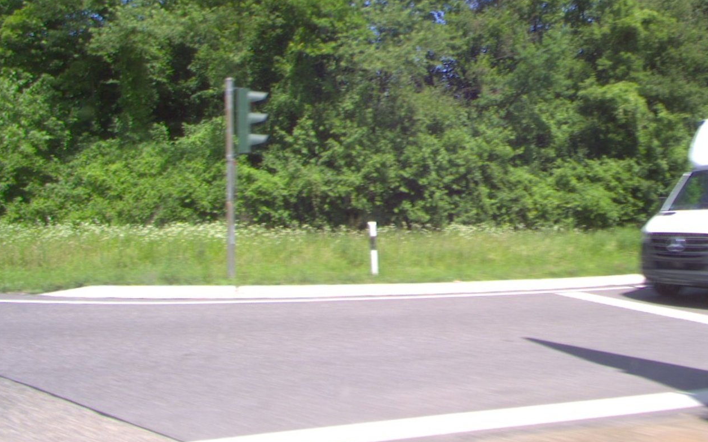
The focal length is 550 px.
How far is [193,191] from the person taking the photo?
66.2 ft

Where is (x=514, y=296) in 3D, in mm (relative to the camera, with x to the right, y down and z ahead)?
(2790, 1256, 9377)

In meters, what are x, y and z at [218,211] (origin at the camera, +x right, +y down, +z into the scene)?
(-4.74, -0.36, 20.47)

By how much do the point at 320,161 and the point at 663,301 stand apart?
14.8 meters

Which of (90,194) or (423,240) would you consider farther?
(90,194)

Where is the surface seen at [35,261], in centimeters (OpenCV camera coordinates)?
(-764, 91, 1467)

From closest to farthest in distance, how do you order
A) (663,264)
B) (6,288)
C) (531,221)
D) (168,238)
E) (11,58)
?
1. (663,264)
2. (6,288)
3. (168,238)
4. (531,221)
5. (11,58)

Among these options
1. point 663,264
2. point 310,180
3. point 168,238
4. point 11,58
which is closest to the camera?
point 663,264

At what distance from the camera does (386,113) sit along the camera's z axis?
2245cm

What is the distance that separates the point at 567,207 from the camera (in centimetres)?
2213

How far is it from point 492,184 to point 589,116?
6.01 m

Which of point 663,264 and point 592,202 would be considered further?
point 592,202

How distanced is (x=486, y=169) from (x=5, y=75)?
744 inches

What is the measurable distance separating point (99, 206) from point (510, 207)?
1491 centimetres

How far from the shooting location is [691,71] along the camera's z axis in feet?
92.7

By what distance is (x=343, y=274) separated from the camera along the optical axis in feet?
36.9

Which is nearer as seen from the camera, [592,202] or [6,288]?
[6,288]

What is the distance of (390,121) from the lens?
22.0m

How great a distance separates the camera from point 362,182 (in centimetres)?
2027

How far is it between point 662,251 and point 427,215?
13187 millimetres

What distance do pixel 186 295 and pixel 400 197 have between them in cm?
1323

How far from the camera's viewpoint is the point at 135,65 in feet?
73.8

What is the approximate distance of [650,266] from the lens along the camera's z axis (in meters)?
8.31
